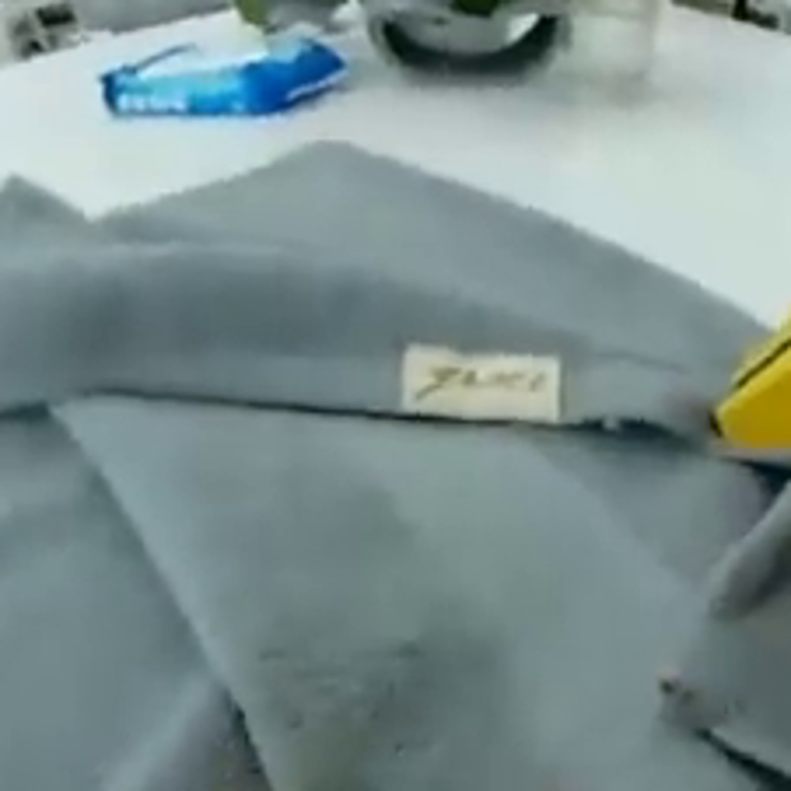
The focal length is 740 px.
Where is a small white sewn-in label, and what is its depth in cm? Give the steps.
Position in the image: (449, 383)
Opposite edges: (405, 380), (559, 393)
Size in the image = √((559 − 405)² + (393 − 380)²) = 155 px
Actual size ≈ 4.2 cm
Distance from the camera = focal length × actual size / size in the image = 740 × 4.2 / 155 = 20.1 cm
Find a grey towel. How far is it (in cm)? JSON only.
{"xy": [106, 568], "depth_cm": 16.6}
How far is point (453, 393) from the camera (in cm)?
19.8
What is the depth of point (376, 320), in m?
0.20
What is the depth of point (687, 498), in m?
0.16
